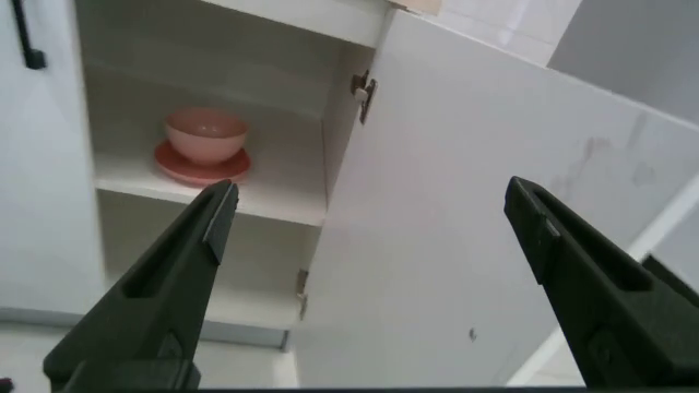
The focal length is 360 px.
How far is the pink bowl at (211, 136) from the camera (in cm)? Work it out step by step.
True size ≈ 12.2 cm
Edge pixels: (168, 136), (245, 136)
Size in the image = 245 − 168 = 77 px
Depth = focal length × true size / size in the image = 360 × 12.2 / 77 = 57.0 cm
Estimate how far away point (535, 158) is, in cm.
21.9
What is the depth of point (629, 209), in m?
0.169
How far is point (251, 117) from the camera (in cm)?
84.0
